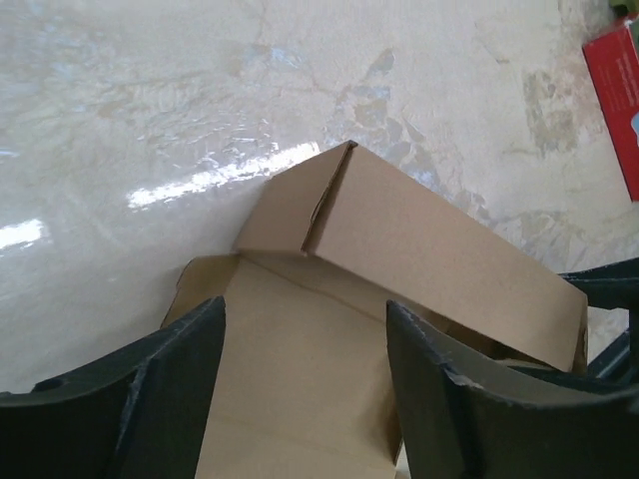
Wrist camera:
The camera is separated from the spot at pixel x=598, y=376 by 41 centimetres.
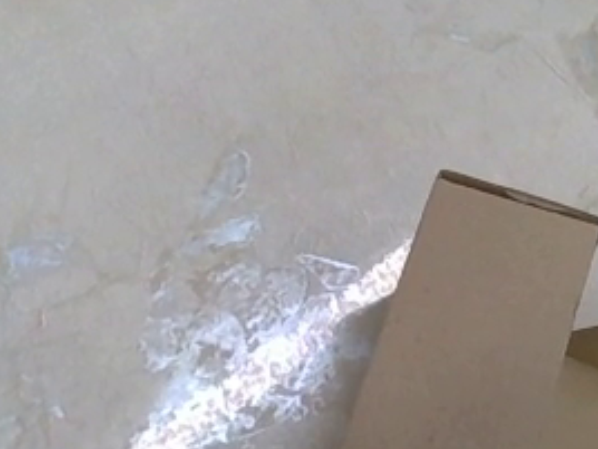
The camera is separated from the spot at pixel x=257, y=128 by 35 centimetres.
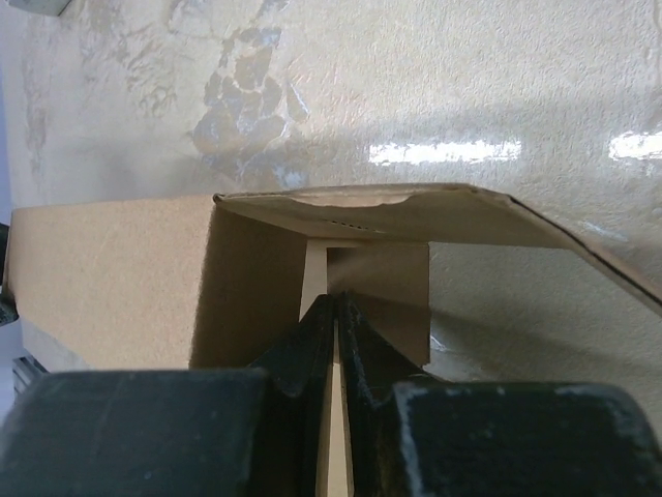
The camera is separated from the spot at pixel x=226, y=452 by 3 centimetres.
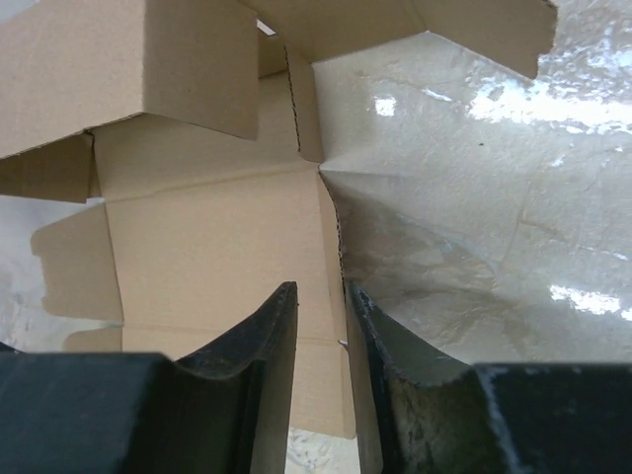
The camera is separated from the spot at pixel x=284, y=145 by 20 centimetres.
